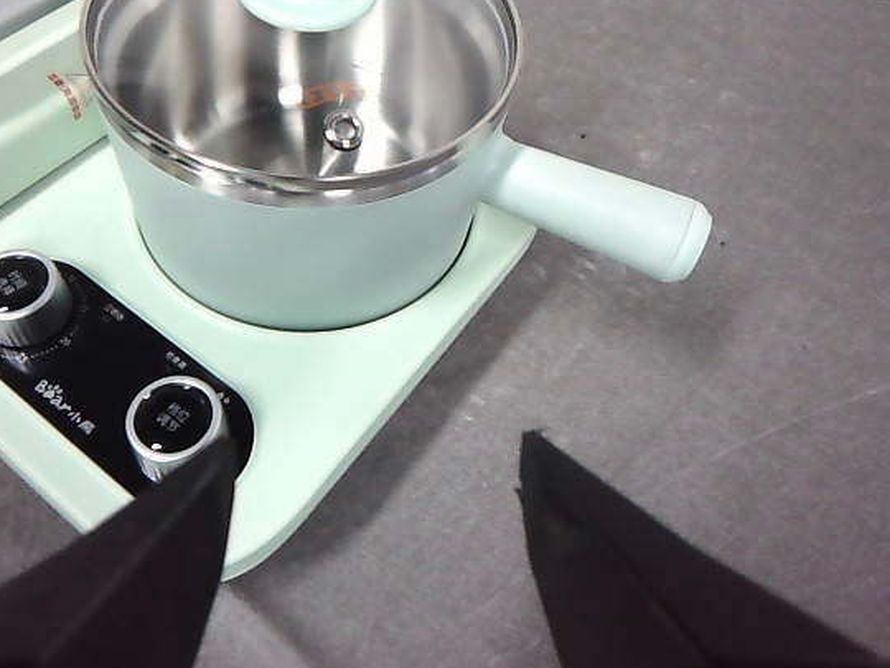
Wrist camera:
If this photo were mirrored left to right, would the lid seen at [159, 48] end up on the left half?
no

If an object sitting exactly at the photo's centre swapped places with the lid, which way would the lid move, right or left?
right

